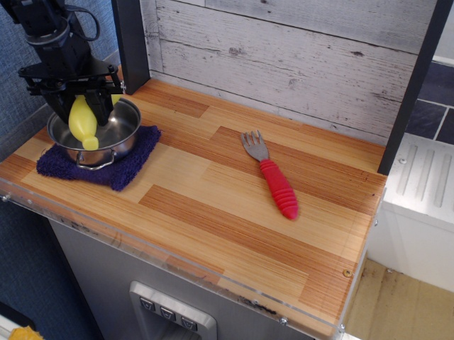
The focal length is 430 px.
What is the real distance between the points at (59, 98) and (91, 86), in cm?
4.2
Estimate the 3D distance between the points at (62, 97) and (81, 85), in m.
0.03
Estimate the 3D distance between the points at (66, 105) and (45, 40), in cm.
9.1
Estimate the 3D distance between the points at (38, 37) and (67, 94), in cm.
7.3
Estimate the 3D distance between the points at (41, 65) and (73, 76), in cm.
4.6
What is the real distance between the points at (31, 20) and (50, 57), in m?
0.04
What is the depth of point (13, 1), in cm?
35.3
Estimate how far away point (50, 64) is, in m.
0.40
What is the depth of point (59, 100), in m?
0.44
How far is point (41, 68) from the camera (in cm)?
42.6
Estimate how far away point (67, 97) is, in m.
0.46
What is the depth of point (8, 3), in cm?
36.2
